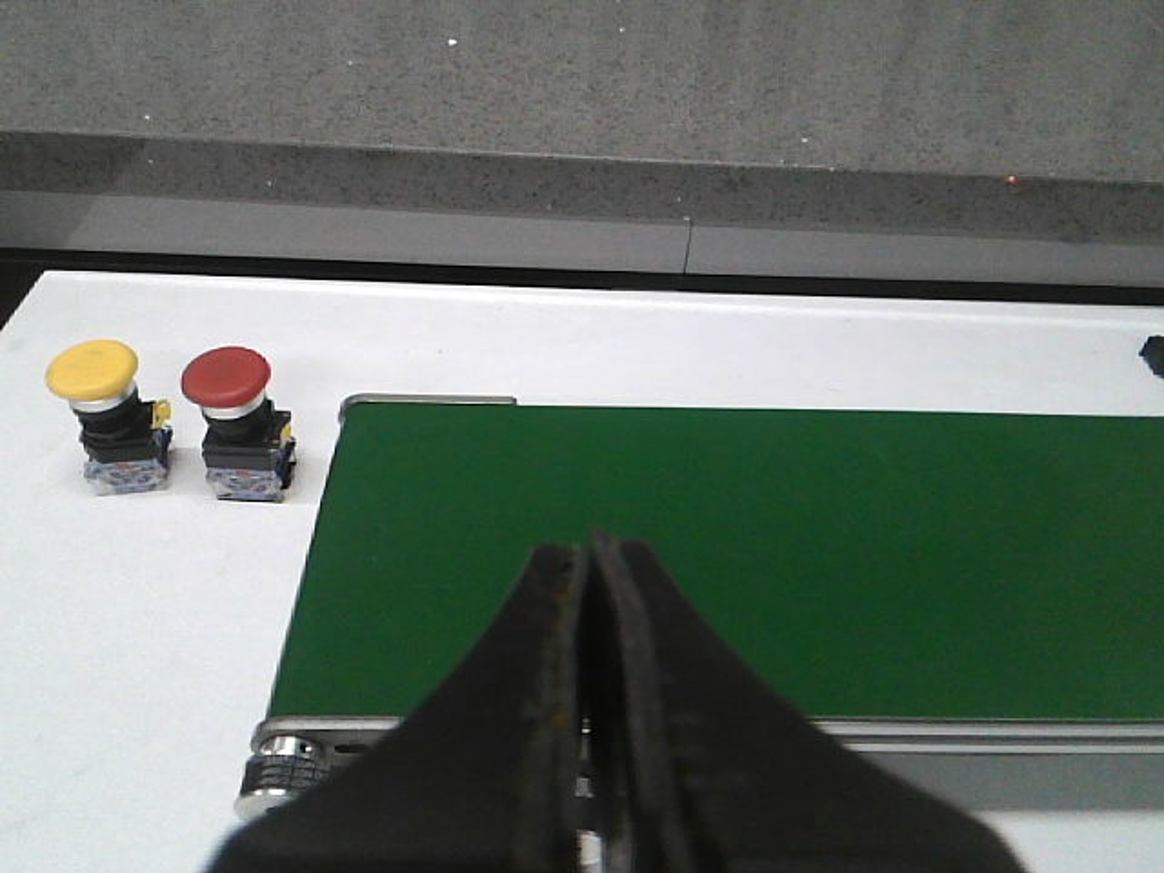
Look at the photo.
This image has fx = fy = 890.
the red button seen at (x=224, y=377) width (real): 4 cm.
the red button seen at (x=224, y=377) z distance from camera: 41 cm.
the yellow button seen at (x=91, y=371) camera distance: 41 cm.
